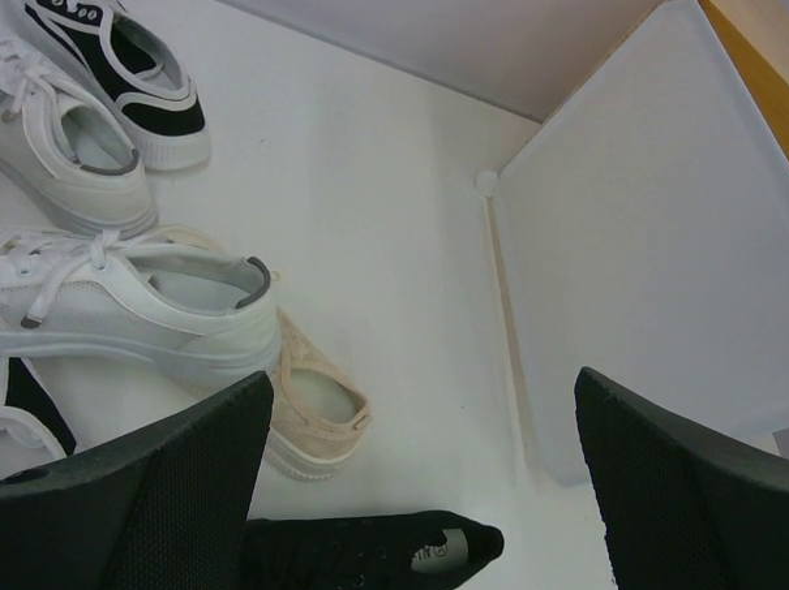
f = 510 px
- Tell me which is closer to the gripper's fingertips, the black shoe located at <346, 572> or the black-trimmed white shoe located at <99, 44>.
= black shoe
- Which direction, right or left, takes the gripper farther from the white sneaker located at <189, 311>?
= right
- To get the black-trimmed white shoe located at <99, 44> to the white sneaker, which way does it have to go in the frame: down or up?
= down
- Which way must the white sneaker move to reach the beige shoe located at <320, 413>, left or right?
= right
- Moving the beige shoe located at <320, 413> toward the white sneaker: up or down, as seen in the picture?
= up
